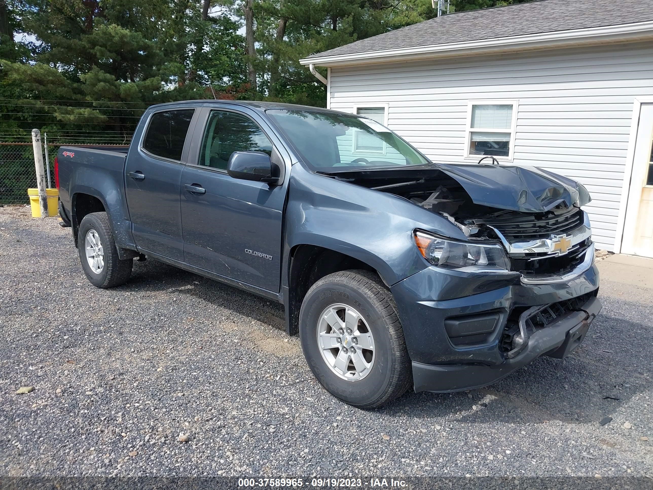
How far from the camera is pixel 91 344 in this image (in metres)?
3.92

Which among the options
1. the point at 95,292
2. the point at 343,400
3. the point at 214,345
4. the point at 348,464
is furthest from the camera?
the point at 95,292

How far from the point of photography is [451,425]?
2.96 meters

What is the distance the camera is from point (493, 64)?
884cm

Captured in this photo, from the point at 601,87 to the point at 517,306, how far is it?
21.3ft

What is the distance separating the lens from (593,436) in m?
2.87

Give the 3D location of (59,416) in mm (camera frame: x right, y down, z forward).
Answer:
(-1560, 1003, 2912)

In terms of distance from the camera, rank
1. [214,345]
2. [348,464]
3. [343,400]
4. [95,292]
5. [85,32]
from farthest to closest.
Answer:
[85,32] > [95,292] > [214,345] > [343,400] > [348,464]

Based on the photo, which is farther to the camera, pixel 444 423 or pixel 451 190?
pixel 451 190

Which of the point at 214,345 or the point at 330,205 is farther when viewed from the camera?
the point at 214,345

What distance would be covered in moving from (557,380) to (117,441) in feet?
9.52

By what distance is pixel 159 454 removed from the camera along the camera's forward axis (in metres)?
2.59

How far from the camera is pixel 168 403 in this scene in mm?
3086

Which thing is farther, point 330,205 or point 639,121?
point 639,121

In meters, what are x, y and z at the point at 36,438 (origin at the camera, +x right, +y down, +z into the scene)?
(-1.58, 1.05, 2.71)

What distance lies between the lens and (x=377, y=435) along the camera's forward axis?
2830mm

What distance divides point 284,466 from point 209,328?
1976 mm

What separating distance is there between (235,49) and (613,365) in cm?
2818

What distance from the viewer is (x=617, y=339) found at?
14.1ft

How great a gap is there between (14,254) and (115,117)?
1085cm

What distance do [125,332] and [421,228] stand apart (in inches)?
109

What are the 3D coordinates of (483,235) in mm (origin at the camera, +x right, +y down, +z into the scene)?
(899, -53, 2861)

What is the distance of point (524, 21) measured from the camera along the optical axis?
365 inches
